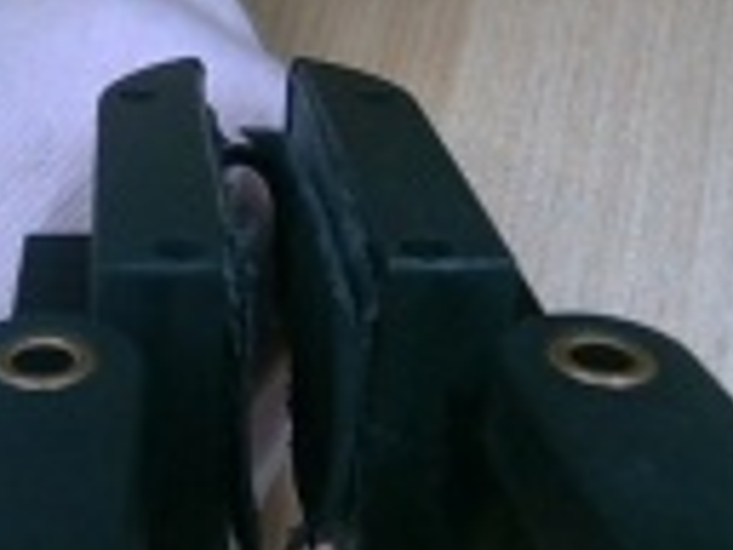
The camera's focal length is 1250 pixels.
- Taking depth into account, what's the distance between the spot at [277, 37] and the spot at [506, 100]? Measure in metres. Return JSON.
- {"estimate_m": 0.026}
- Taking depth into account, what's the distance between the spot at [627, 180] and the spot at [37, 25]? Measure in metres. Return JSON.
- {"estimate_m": 0.065}
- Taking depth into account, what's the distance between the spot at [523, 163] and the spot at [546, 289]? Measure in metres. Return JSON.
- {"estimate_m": 0.014}
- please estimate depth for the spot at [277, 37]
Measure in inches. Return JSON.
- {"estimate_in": 5.4}
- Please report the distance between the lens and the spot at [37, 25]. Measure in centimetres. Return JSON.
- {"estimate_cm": 10.2}
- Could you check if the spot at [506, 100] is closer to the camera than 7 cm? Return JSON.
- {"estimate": false}
